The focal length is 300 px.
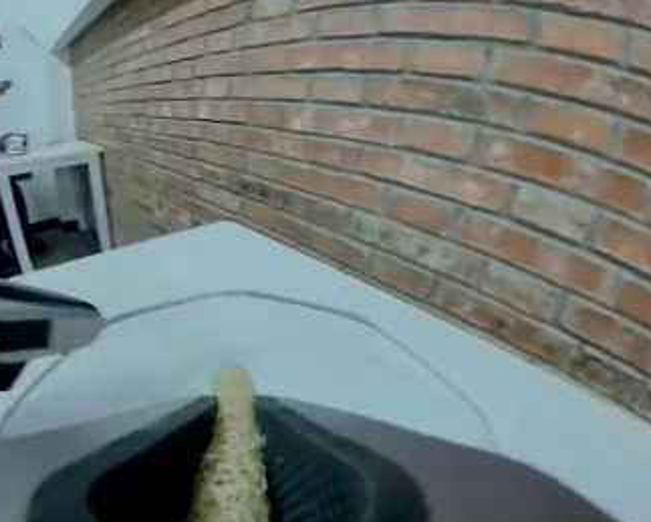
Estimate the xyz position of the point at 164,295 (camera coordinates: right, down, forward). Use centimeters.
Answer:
(-20.2, 4.7, 34.9)

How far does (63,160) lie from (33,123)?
91.1 cm

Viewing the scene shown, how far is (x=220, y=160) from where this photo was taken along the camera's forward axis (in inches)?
29.07

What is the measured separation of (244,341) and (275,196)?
1.384ft

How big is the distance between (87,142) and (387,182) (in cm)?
183.6

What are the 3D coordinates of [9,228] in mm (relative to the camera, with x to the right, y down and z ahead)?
(-1727, -165, 1103)

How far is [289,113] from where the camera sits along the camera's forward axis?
579 mm

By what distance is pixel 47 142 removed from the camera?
1.454 metres

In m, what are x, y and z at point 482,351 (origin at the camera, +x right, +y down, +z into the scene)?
(0.193, 0.108, 0.367)

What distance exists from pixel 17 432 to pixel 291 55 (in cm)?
69.9

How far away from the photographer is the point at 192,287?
0.377 metres

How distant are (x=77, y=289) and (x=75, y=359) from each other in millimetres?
131

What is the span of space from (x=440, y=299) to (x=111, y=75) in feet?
4.954

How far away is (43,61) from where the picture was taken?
1258 mm

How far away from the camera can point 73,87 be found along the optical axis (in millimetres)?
1401

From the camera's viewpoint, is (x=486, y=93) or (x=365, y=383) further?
(x=486, y=93)

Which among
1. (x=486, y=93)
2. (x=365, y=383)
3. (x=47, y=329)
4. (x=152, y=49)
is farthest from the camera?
(x=152, y=49)

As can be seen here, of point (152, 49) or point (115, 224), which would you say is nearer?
point (152, 49)

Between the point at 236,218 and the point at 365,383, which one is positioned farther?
the point at 236,218

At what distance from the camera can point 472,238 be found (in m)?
0.464

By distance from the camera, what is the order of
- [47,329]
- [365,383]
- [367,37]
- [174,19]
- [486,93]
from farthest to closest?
[174,19], [367,37], [486,93], [365,383], [47,329]

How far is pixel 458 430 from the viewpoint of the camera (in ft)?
0.876

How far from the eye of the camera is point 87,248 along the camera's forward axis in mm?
1659
